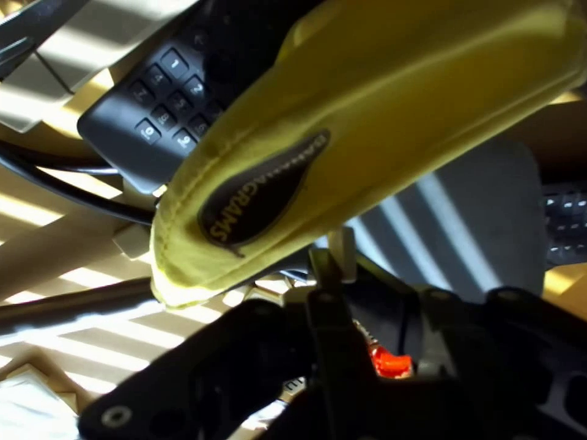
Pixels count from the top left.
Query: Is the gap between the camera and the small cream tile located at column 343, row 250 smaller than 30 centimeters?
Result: Yes
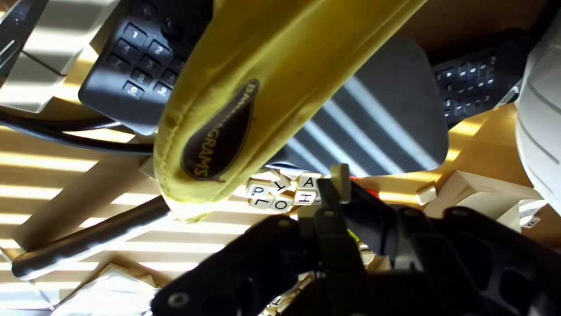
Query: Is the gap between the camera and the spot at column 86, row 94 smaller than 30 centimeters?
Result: Yes
